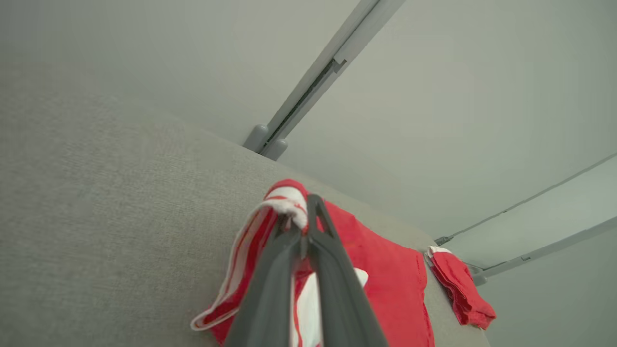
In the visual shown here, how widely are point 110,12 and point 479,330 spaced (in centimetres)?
98.0

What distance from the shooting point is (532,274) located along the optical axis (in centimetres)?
90.4

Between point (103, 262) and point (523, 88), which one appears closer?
point (103, 262)

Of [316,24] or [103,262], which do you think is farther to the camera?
[316,24]

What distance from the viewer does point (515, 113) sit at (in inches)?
25.65

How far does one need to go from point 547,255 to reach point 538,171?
0.337 meters

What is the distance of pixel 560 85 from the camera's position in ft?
1.934

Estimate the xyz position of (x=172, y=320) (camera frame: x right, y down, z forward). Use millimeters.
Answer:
(-97, 98, 165)

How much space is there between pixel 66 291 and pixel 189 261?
77 mm

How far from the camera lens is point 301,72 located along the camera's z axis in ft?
1.784

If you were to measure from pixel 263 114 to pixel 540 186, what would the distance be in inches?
43.30

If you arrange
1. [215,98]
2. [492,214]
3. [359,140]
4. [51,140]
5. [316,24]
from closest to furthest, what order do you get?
[51,140] < [316,24] < [215,98] < [359,140] < [492,214]

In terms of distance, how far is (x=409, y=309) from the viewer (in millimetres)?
336

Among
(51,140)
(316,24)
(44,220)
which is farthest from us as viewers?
(316,24)

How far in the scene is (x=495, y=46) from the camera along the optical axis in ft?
1.693

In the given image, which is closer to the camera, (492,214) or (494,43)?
(494,43)

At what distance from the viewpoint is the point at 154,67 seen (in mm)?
508

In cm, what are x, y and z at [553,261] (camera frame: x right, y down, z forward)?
(94.5, 29.8, 86.0)

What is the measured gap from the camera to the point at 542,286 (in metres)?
0.875

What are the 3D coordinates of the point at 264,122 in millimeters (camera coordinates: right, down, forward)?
(-116, -166, 633)

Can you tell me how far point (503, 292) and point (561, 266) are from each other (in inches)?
9.16

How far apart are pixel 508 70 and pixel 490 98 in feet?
0.241

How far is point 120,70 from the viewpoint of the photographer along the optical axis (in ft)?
1.649
